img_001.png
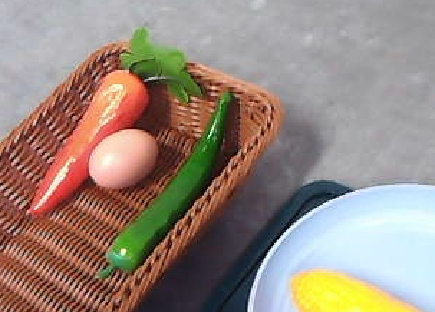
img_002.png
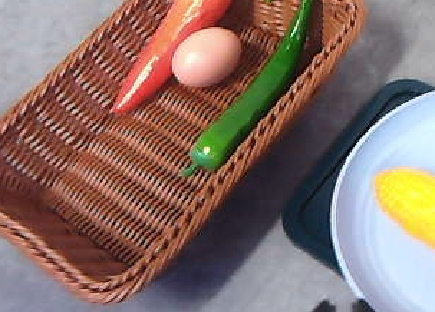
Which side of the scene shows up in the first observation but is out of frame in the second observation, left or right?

right

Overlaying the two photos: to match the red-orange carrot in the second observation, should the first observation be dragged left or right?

right

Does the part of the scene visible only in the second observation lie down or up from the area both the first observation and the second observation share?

down

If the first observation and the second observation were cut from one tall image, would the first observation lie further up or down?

up

